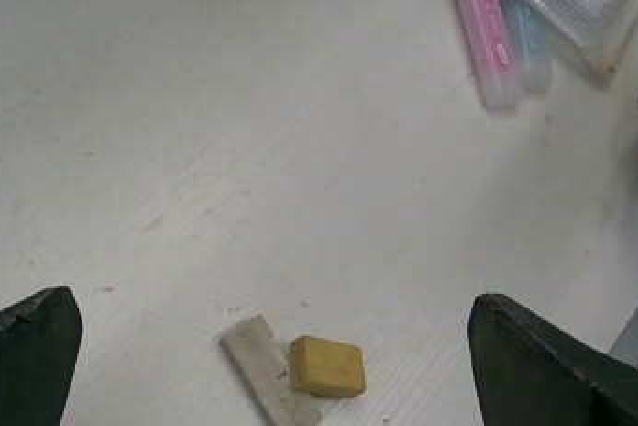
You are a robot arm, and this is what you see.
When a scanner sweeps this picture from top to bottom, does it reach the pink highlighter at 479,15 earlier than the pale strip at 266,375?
Yes
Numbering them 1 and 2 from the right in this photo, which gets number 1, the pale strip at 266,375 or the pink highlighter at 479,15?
The pink highlighter
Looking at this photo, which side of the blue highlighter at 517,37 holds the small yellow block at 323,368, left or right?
Left
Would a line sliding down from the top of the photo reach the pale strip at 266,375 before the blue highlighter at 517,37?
No
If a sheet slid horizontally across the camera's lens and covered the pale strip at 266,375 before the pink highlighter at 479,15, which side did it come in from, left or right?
Left
